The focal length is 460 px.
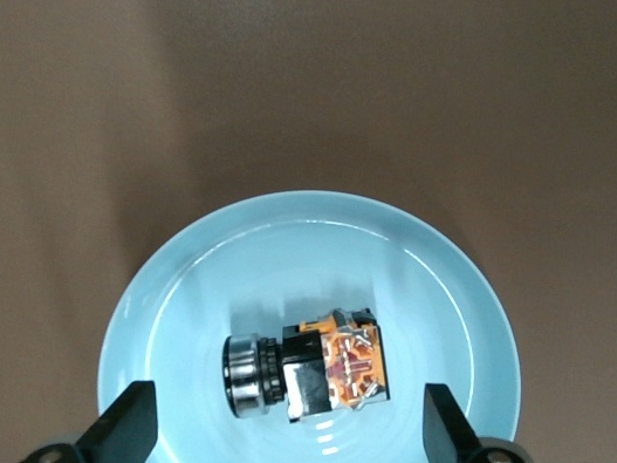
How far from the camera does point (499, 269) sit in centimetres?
20.9

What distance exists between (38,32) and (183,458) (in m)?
0.204

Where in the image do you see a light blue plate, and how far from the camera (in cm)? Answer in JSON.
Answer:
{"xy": [198, 291], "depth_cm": 20.6}

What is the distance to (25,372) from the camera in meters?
0.217

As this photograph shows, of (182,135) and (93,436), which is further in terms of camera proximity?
(182,135)

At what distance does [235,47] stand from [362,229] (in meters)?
0.096

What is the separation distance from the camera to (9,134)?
20.3cm

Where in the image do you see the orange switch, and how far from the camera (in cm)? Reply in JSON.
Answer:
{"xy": [309, 370], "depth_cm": 18.5}

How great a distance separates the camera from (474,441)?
0.377 feet

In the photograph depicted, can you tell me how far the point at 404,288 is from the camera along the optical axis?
0.207m

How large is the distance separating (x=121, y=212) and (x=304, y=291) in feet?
0.298

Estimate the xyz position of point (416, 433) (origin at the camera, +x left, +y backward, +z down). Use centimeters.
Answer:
(-5.2, -21.7, 9.8)

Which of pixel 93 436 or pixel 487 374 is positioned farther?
pixel 487 374

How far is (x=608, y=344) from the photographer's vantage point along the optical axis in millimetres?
212

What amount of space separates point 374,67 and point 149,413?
161 millimetres

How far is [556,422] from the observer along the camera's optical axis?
21.8 centimetres

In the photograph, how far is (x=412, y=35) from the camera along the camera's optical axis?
0.644ft

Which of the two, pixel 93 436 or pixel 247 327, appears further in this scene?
pixel 247 327

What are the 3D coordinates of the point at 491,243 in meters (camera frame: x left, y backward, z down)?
(-0.084, -0.207, 0.005)
